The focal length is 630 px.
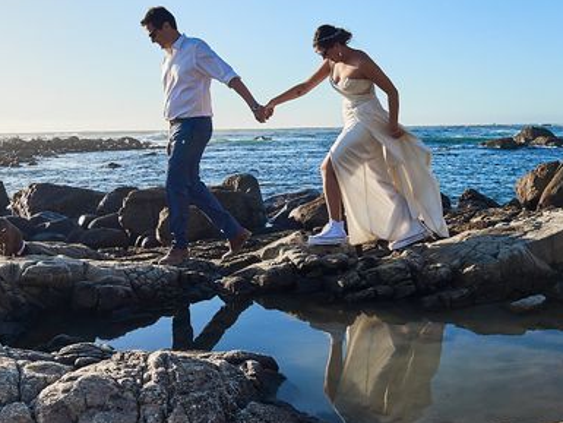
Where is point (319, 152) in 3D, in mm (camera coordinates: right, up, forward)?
(2355, 3594, 38759)

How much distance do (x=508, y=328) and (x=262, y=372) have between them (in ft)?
6.78

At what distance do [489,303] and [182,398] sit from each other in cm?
317

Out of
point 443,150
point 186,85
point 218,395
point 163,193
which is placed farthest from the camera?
point 443,150

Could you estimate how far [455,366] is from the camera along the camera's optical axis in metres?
3.83

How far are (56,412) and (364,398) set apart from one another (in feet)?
5.34

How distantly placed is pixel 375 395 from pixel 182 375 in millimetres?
1132

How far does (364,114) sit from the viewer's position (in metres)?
6.16

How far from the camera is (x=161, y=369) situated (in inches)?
119

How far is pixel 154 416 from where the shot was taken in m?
2.74

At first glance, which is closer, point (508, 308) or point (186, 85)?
point (508, 308)

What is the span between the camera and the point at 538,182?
10.8 metres

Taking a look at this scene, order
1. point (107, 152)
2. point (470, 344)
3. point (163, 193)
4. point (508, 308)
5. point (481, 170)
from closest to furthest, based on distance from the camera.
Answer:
point (470, 344) < point (508, 308) < point (163, 193) < point (481, 170) < point (107, 152)

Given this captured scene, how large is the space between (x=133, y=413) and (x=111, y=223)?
800cm

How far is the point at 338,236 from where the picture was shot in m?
6.22

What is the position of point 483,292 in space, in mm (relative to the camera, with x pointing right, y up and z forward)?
(1704, -678, 5271)

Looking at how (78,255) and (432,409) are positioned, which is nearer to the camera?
(432,409)

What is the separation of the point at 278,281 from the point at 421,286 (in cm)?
128

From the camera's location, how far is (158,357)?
3135mm

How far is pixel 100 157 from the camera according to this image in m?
40.8

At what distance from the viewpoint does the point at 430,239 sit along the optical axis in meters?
6.58

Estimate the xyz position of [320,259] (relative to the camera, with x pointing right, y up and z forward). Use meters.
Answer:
(0.37, -0.44, 5.79)

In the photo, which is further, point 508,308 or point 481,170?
point 481,170
